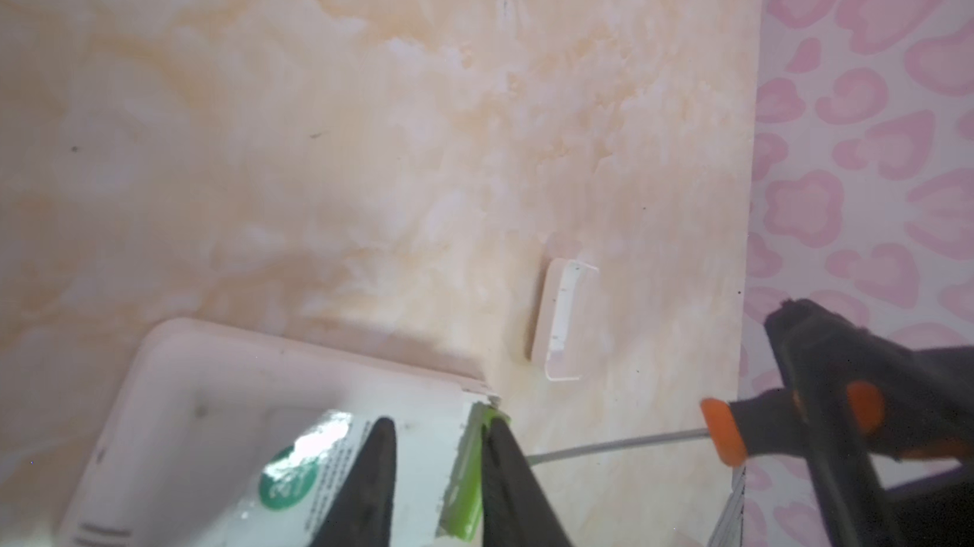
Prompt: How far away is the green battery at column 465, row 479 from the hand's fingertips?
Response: 5.9 cm

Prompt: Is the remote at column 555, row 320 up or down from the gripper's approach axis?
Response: down

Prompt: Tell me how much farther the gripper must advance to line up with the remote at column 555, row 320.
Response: 9.2 cm

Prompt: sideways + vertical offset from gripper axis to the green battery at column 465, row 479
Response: 1.1 cm right, 5.3 cm down

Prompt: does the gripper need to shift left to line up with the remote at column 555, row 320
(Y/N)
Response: N

